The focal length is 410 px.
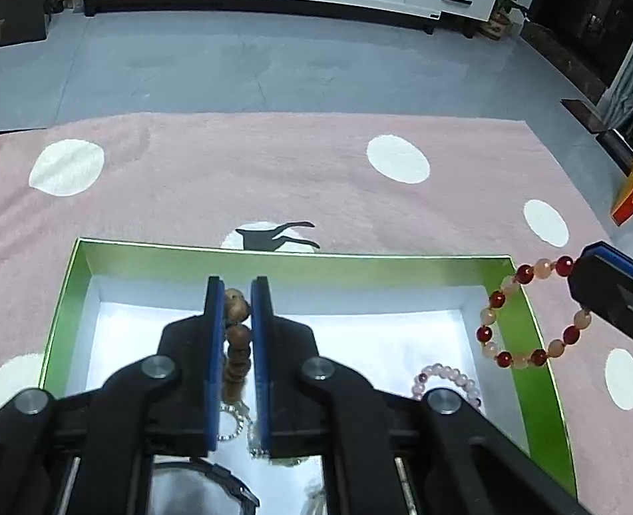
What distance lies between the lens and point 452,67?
168.1 cm

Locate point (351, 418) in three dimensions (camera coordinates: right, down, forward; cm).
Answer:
(0.8, 3.0, 7.3)

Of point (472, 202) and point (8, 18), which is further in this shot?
point (8, 18)

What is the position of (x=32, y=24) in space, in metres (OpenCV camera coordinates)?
(-1.008, -0.819, 1.034)

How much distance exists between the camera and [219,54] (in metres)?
1.272

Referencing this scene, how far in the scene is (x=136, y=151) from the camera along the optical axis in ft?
1.066

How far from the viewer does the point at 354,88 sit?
135.1 centimetres

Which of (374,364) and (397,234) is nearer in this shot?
(374,364)

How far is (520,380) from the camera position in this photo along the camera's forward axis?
0.792 feet

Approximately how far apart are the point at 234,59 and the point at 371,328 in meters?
1.266

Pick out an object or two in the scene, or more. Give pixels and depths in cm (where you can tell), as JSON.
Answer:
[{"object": "black band", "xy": [215, 508]}, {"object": "green box", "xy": [542, 374], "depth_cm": 22.3}, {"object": "brown wooden bead bracelet", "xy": [237, 348]}, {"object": "pink bead bracelet", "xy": [445, 374]}]

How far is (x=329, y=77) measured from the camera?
4.432ft

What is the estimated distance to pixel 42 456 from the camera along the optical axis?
5.5cm

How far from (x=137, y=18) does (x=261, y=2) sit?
54.3 cm

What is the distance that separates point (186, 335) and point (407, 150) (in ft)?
1.247

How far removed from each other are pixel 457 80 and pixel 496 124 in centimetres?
129.7

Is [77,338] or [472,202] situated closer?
[77,338]

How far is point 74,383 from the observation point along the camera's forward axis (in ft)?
0.627
